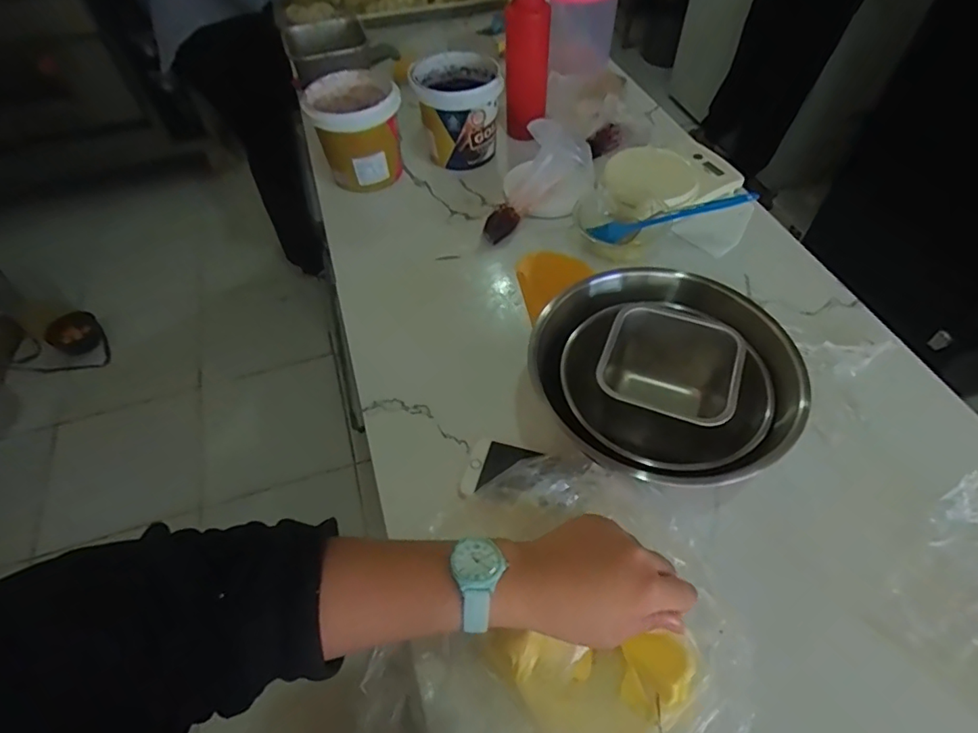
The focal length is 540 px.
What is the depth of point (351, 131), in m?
0.730
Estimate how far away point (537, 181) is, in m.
0.681
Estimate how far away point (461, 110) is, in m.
0.758
